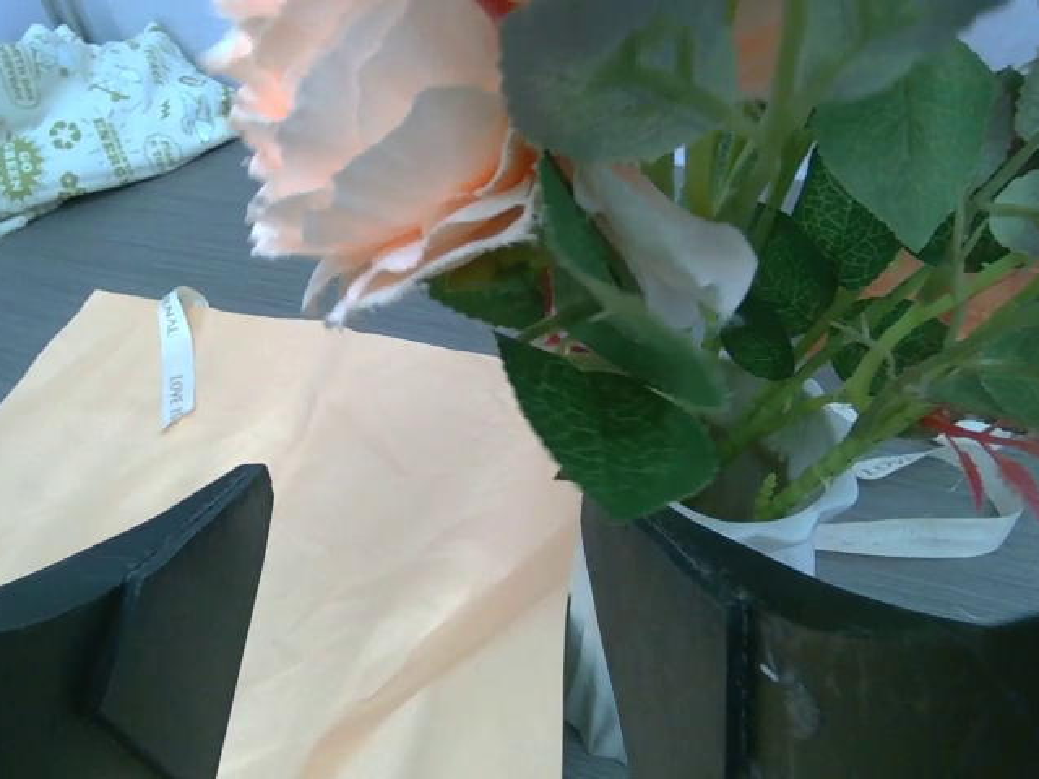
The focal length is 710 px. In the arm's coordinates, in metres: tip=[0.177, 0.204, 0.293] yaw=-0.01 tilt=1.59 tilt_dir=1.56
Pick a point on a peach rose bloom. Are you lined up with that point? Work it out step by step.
Peach rose bloom: at (393, 161)
Going straight down, the gripper lands at: (483, 744)
Offset right in the picture ≈ 0.009 m, ignoring height (the point only appears left of the landing spot because of the viewpoint)
Offset up in the picture ≈ -0.020 m, ignoring height (the point only appears above the landing spot because of the viewpoint)
Picture right, in the arm's axes = (cos(yaw), sin(yaw)) = (cos(-0.01), sin(-0.01)) = (1.000, -0.010)
Picture up, in the arm's axes = (-sin(yaw), cos(yaw)) = (0.010, 1.000)
Move = offset right × picture right + offset up × picture up = 0.009 × (1.000, -0.010) + (-0.020) × (0.010, 1.000) = (0.009, -0.020) m
Goal = tip + move = (0.177, 0.204) + (0.009, -0.020) = (0.186, 0.184) m
Length of the move = √(0.009² + (-0.020)²) = 0.022 m
Lined up (within 0.02 m)? 0.022 ≥ 0.02, so no
